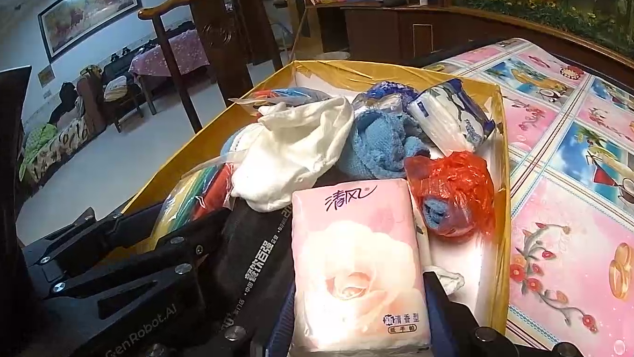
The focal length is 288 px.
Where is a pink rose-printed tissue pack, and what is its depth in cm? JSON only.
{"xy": [358, 269], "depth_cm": 10.6}
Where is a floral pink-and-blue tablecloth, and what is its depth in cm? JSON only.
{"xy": [596, 231], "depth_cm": 15.8}
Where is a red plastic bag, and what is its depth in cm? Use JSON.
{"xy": [455, 189], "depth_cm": 14.9}
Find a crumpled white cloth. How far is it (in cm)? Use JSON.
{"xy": [297, 152], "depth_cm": 15.4}
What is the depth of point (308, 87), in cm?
31.8
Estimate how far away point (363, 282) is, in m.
0.103
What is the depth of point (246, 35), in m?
2.821
